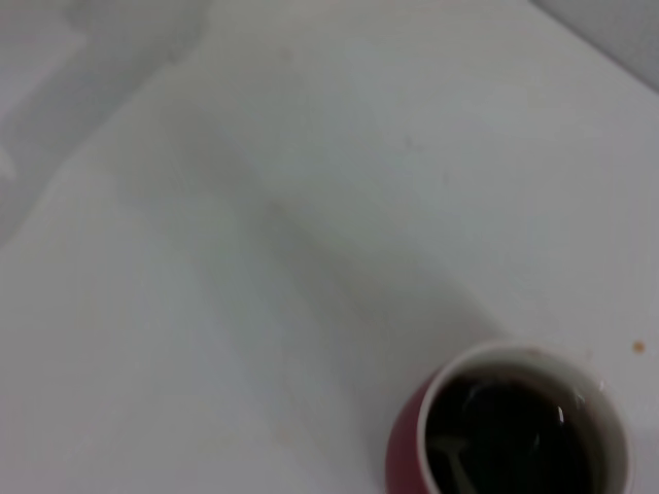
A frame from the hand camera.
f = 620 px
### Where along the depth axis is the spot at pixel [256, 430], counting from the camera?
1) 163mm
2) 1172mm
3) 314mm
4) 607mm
3)

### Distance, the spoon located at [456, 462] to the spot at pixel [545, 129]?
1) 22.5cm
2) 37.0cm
1)

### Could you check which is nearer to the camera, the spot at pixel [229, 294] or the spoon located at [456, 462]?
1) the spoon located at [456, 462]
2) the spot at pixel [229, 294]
1)

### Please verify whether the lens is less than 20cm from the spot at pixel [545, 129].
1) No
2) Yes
1)

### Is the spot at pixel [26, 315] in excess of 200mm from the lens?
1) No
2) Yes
2)

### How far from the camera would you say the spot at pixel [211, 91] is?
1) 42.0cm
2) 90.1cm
1)

